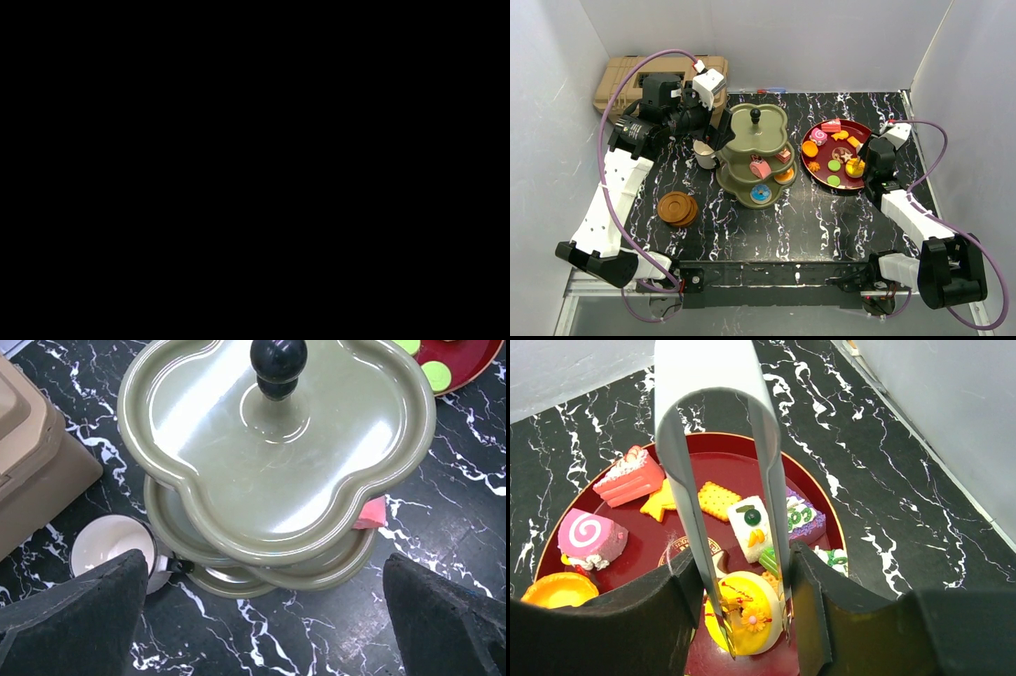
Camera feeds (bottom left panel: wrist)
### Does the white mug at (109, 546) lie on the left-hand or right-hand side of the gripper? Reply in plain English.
Left, I think.

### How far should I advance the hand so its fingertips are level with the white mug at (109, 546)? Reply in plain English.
Estimated 142 millimetres.

